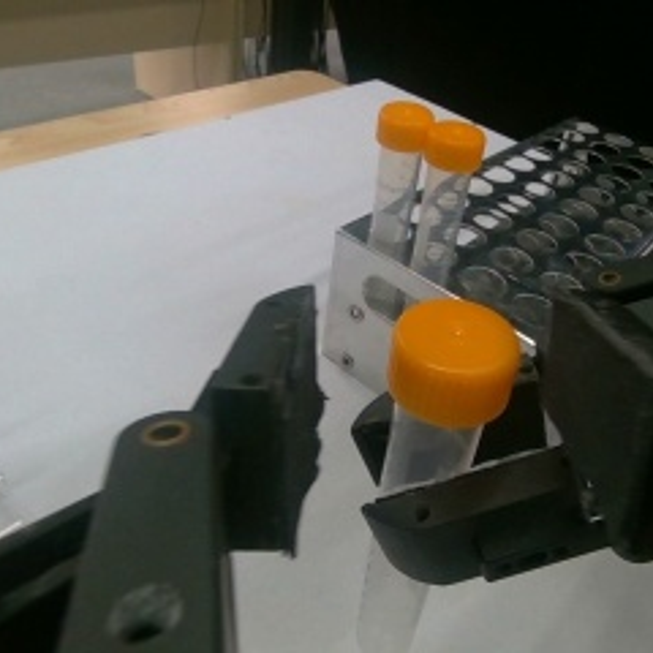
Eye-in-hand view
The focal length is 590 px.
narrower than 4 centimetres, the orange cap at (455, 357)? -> yes
